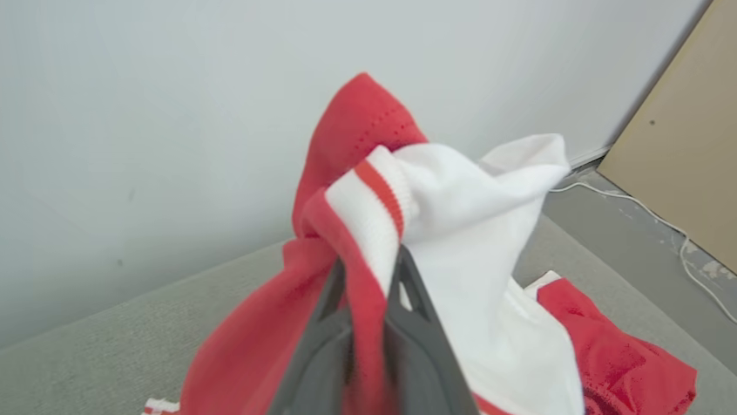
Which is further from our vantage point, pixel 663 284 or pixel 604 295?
pixel 663 284

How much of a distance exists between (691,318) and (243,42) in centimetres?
118.8

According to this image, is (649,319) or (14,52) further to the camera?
(649,319)

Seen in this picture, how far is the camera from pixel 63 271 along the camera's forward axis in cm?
42.6

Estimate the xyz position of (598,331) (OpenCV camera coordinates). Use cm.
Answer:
(19.7, 10.7, 36.3)

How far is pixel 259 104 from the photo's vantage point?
445mm

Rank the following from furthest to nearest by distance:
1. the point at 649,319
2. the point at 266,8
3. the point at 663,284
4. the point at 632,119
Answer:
the point at 632,119
the point at 663,284
the point at 649,319
the point at 266,8

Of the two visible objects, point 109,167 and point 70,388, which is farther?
point 109,167

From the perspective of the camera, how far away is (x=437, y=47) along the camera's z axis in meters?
0.56

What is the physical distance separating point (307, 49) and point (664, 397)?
44.7 cm

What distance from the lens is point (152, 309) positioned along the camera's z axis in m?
0.34

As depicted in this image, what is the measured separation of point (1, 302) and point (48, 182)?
0.15 m

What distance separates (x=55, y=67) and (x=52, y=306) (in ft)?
0.89

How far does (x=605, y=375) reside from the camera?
13.23 inches

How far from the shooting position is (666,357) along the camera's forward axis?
0.36 metres

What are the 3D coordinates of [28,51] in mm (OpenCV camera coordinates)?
(-242, -111, 294)

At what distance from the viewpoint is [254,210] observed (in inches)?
21.44

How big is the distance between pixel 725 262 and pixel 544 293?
1.16 meters

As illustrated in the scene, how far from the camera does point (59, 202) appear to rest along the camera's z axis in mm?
379

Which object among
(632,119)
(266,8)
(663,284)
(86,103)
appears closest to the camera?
(86,103)

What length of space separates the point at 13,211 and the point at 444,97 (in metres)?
0.54

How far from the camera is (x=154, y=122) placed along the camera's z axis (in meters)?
0.39

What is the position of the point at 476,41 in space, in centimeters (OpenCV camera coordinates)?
(15.3, -23.5, 60.4)
